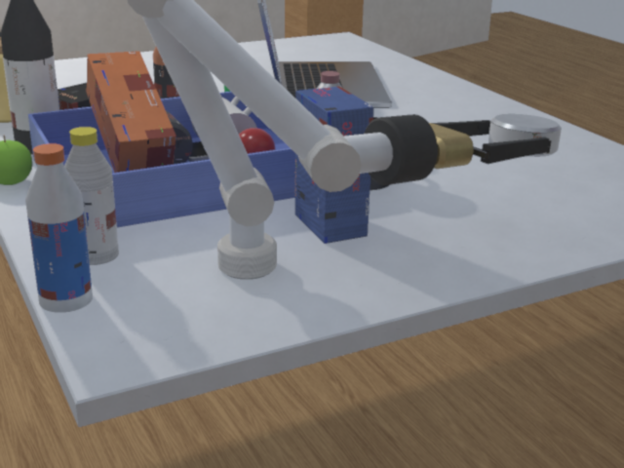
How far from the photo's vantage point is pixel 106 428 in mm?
2178

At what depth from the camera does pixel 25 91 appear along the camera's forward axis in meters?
1.349

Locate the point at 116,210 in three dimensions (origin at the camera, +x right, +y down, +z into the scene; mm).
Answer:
(-255, -31, 1140)

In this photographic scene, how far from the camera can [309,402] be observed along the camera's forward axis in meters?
2.291

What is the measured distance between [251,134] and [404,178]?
0.414m

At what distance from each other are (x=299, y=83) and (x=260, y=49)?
351 millimetres

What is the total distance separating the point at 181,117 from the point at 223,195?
18.77 inches

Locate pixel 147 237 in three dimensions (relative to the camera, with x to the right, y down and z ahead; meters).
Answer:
(-0.212, 0.004, 1.125)

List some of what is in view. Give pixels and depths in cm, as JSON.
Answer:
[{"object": "box", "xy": [129, 111], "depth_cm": 119.9}, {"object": "bottle", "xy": [95, 194], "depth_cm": 101.6}, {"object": "can", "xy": [525, 130], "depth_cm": 103.6}]

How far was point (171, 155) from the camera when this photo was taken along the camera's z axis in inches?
47.38

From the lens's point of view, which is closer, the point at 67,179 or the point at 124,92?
the point at 67,179

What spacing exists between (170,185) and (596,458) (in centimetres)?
142.5

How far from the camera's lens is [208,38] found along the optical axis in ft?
2.880

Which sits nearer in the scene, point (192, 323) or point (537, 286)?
point (192, 323)

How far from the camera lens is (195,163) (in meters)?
1.163

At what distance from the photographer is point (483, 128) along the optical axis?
1095 mm

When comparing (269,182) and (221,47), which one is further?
(269,182)

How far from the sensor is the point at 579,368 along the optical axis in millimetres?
2458
